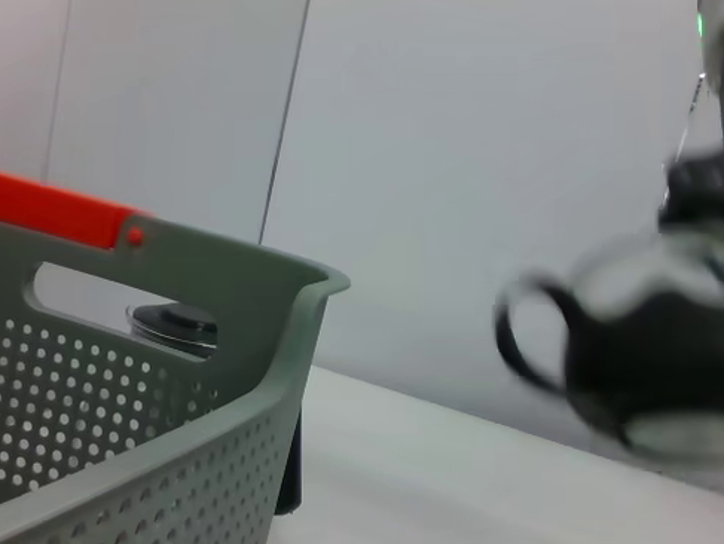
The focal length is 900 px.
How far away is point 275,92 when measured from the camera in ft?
3.035

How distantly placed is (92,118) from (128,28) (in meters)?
0.101

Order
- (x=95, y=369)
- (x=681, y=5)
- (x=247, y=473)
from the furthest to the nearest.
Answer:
(x=681, y=5), (x=95, y=369), (x=247, y=473)

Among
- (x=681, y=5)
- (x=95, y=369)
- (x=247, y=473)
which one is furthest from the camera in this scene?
(x=681, y=5)

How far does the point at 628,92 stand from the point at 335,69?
282mm

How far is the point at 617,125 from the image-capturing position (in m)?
0.866

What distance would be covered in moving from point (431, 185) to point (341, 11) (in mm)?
194

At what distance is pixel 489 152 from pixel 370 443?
0.320 metres

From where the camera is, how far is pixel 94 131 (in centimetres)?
96.8

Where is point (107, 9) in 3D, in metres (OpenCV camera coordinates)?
(-0.261, -0.269, 0.938)

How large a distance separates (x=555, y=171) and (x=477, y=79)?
11.6 cm

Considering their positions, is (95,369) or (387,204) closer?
(95,369)

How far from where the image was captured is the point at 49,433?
0.459 m

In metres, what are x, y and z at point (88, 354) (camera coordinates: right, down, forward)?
(-0.138, 0.042, 0.452)

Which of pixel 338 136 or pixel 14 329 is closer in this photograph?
pixel 14 329

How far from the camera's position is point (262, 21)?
0.914m

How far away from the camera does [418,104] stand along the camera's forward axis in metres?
0.909

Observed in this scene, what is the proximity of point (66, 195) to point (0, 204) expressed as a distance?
0.036 m

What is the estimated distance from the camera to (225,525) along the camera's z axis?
0.321m

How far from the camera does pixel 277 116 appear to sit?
928 mm

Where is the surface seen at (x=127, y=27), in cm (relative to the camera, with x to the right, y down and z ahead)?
(-24.3, -25.2, 94.2)

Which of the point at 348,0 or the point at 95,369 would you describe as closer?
the point at 95,369

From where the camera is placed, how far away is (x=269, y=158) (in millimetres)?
938
